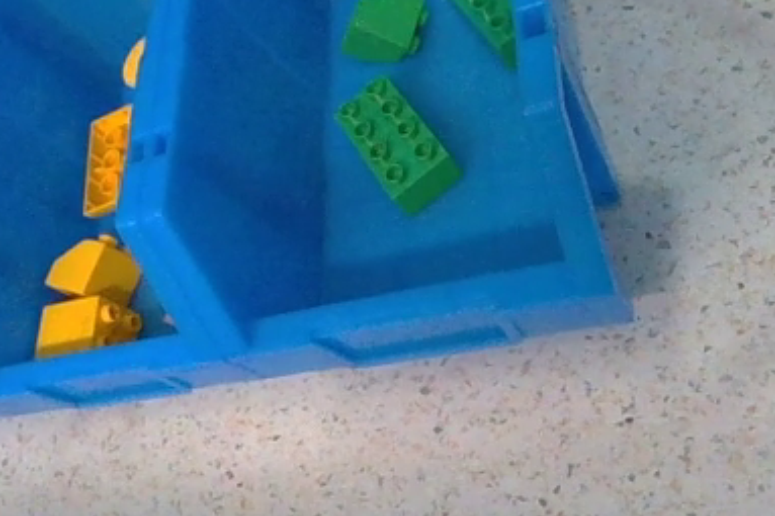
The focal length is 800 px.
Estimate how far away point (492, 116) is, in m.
0.36
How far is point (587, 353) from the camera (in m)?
0.30
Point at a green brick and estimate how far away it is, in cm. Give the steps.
Position in the image: (401, 148)
Opposite edges: (369, 167), (424, 125)
Span in pixels = sqrt((424 - 369)^2 + (167 - 125)^2) = 69 px
Real span ≈ 3.1 cm
Distance = focal length * real span / span in pixels = 800 * 3.1 / 69 = 35.9 cm
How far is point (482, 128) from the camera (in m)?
0.36
